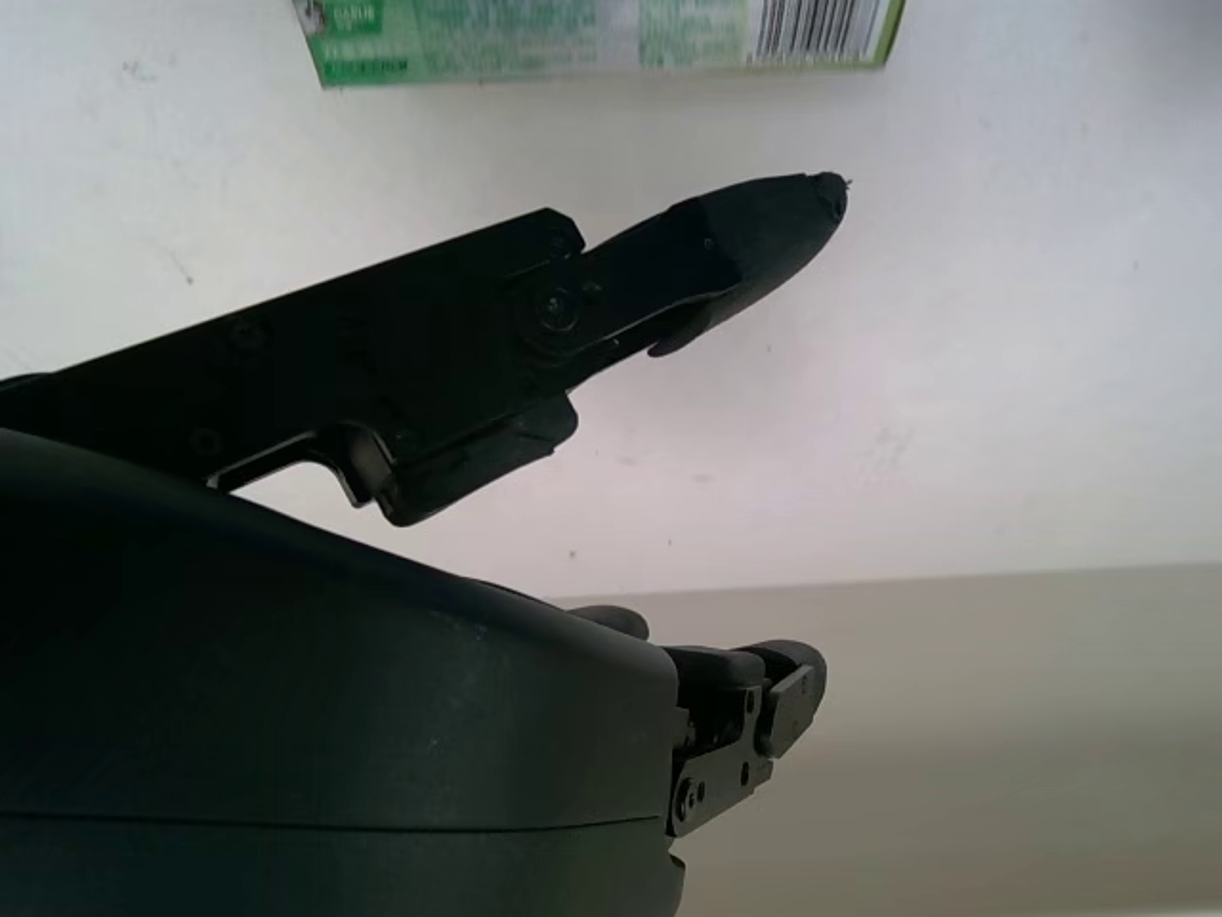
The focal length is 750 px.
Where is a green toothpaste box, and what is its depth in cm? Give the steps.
Location: (367, 42)
Endpoints: (308, 42), (892, 42)
Size in the image = 892 - 308 = 584 px
Actual size ≈ 17.0 cm
Depth = focal length × actual size / size in the image = 750 × 17.0 / 584 = 21.8 cm
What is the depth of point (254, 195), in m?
0.26
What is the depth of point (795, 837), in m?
0.56
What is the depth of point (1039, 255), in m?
0.30
